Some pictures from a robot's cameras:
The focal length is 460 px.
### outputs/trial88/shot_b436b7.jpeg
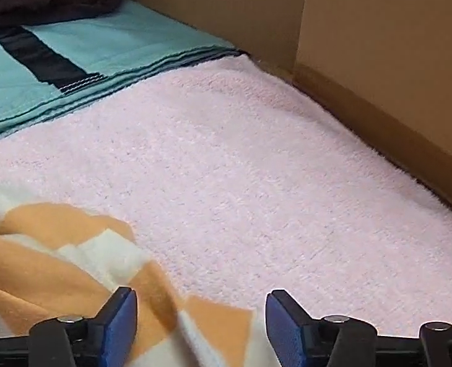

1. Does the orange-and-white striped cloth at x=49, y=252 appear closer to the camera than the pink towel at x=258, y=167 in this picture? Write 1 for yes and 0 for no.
1
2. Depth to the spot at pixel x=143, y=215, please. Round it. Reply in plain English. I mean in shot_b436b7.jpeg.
It's roughly 0.20 m from the lens.
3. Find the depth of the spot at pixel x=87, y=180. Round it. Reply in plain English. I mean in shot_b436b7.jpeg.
Somewhere near 0.21 m.
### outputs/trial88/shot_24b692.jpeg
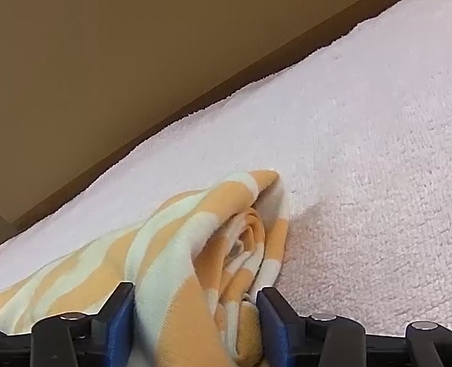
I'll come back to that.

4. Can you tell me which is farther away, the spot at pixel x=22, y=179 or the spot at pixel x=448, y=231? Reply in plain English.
the spot at pixel x=22, y=179
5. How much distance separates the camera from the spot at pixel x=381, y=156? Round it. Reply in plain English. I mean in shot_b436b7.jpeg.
Looks like 0.26 m.
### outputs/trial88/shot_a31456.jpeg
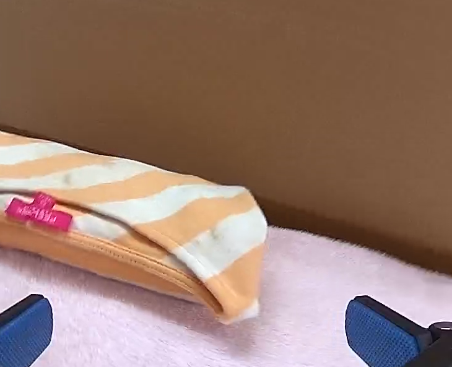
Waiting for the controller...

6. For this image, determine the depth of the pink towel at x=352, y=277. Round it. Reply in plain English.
Roughly 0.32 m.
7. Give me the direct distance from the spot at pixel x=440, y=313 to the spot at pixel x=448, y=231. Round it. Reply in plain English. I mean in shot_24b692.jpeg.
It comes to 0.03 m.
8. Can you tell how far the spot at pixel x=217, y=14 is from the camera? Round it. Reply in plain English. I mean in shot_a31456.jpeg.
0.37 m or so.
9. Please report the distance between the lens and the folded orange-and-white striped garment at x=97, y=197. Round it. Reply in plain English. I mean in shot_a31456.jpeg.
The depth is 0.28 m.
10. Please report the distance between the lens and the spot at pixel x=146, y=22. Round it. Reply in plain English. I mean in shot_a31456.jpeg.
That's 0.39 m.
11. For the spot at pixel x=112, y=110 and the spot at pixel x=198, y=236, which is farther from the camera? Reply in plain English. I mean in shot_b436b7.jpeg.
I think the spot at pixel x=112, y=110.
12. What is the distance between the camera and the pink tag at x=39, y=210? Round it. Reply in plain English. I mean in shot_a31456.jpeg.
Maybe 0.27 m.
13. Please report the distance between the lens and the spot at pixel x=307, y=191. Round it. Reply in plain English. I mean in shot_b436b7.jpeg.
0.22 m, roughly.
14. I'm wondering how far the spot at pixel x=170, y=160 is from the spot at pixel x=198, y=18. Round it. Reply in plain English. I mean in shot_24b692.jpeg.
The distance is about 0.14 m.
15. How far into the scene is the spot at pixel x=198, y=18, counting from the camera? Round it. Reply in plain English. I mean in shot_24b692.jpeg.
I'd say 0.41 m.
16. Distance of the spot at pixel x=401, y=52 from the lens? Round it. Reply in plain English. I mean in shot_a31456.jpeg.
It's about 0.34 m away.
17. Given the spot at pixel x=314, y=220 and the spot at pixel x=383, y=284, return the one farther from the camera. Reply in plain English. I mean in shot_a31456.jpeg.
That would be the spot at pixel x=314, y=220.
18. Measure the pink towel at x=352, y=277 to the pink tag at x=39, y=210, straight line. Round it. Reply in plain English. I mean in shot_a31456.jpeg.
I'd say 0.22 m.
